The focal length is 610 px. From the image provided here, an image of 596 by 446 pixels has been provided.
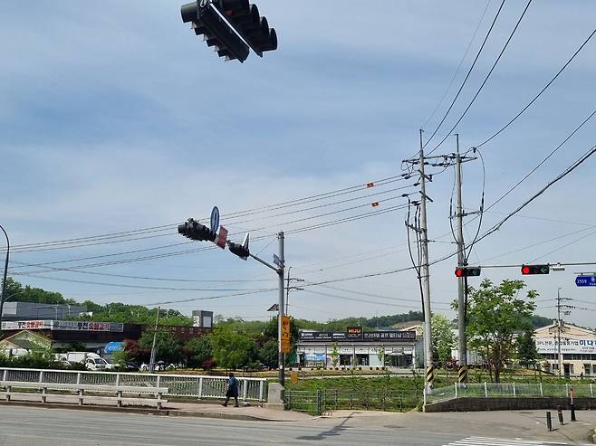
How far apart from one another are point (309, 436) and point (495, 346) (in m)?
27.9

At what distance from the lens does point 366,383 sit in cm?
5903

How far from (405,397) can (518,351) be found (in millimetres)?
11990

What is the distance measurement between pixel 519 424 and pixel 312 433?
448 inches

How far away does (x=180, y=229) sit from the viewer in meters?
17.0

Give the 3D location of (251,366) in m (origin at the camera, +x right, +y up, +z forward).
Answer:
(-5.91, -18.23, 77.00)

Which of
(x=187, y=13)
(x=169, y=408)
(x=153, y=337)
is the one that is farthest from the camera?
(x=153, y=337)

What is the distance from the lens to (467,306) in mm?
44938

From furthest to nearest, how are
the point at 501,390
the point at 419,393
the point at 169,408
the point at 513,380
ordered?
the point at 513,380, the point at 419,393, the point at 501,390, the point at 169,408

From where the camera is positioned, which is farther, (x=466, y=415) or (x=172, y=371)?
(x=172, y=371)

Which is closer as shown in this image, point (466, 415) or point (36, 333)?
point (466, 415)

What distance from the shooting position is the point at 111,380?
29.7m

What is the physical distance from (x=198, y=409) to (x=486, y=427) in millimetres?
11789

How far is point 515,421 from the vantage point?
27.5m

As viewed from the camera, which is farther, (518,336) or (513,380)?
(513,380)

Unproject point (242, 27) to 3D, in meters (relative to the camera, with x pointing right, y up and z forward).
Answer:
(-0.66, 2.31, 7.17)

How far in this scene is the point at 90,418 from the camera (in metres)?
22.4

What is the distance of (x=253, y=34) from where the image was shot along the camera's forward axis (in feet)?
23.8

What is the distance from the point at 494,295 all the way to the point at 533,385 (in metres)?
8.25

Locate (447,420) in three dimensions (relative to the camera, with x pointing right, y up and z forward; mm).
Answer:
(6481, -8589, 26453)

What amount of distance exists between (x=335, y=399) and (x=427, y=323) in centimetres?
665

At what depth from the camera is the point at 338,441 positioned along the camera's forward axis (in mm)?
17438

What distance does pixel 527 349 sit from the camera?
51406mm
